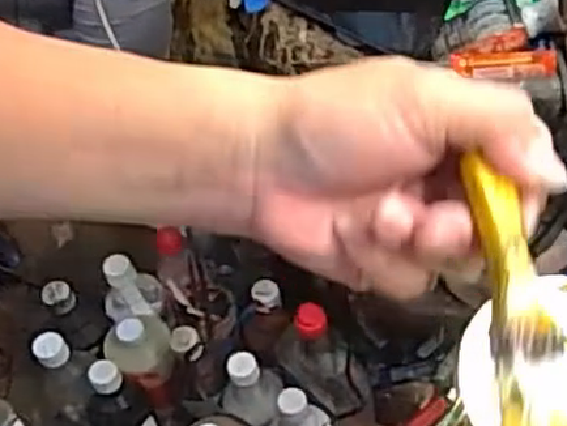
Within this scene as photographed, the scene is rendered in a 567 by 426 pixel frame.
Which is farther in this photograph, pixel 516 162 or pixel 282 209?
pixel 282 209

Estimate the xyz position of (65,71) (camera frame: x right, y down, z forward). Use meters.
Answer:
(-0.083, -0.054, 0.361)

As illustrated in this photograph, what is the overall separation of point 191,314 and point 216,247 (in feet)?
0.420

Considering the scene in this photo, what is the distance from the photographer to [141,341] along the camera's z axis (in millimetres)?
978

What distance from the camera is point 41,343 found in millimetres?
939

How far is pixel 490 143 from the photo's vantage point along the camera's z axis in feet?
1.006

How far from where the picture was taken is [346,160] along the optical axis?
1.067 feet

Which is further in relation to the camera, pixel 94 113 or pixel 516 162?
pixel 94 113

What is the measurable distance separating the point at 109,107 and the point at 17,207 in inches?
2.41

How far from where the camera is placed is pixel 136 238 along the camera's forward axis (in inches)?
48.80

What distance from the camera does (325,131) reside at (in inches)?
12.72

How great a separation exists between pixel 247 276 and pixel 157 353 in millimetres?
131

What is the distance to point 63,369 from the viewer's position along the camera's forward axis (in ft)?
3.142

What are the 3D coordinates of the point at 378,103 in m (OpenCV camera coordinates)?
(0.034, -0.038, 0.318)

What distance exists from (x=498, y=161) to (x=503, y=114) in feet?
0.054

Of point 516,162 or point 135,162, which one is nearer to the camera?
point 516,162

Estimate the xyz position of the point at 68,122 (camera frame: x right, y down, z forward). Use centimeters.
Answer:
(-8.2, -3.4, 35.7)

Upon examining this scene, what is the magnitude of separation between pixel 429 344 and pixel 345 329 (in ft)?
0.522

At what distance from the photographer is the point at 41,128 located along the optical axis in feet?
1.181

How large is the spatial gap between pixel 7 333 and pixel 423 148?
0.956 meters

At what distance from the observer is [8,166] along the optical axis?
366mm
